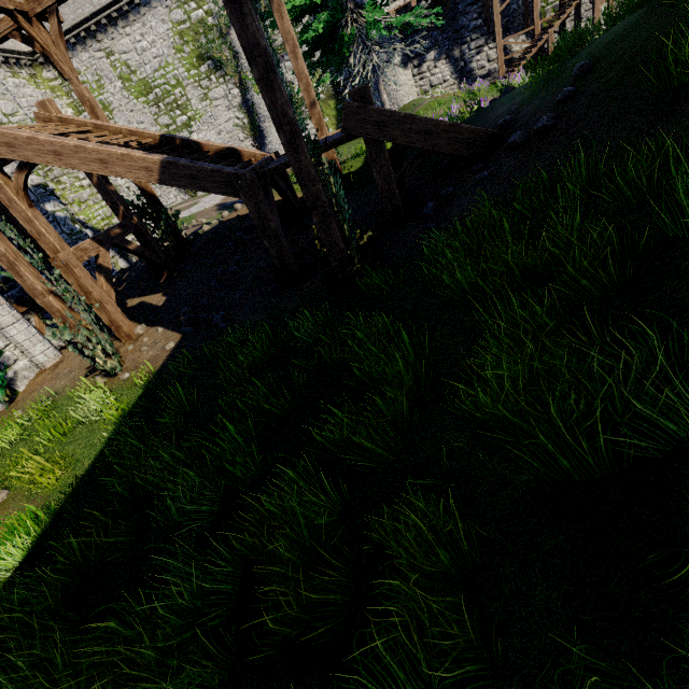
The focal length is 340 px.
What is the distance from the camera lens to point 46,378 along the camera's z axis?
9461mm

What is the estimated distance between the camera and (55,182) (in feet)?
51.0

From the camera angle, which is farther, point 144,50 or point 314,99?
point 144,50

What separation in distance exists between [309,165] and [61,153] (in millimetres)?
5278

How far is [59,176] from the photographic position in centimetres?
1583

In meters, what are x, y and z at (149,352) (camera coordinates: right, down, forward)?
(-4.73, 0.20, 8.34)

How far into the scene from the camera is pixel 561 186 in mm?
4496

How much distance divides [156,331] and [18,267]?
3003mm

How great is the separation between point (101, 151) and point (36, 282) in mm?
2963

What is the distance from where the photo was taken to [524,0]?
22.2 meters

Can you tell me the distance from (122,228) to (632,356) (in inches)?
474

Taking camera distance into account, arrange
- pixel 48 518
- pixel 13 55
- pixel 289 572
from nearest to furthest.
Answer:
pixel 289 572
pixel 48 518
pixel 13 55

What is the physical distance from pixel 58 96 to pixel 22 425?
34.2 meters

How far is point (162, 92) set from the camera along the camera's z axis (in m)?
28.0

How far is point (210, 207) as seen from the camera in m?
22.8

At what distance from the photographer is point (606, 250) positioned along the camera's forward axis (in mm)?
2998

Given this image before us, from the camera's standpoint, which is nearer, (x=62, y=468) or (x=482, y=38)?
(x=62, y=468)

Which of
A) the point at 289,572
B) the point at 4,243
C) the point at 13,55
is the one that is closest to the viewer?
the point at 289,572

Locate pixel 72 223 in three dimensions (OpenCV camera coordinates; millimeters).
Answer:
(-9851, -4389, 12484)

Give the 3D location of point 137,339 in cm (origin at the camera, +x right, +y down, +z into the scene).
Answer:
(-555, -13, 922)

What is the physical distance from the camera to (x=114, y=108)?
1128 inches

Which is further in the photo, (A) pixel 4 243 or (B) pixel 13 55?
(B) pixel 13 55

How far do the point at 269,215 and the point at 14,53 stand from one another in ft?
112
